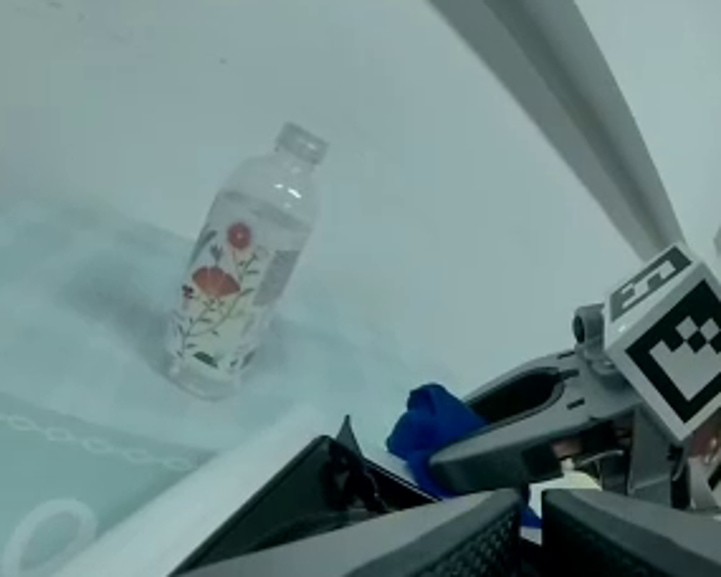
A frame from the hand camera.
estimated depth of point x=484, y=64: 72.1 cm
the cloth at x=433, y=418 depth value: 21.7 cm
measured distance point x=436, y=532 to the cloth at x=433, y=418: 14.7 cm
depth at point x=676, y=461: 13.2 cm
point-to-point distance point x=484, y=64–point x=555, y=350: 107.1 cm
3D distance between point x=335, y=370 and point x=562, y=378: 33.6 cm
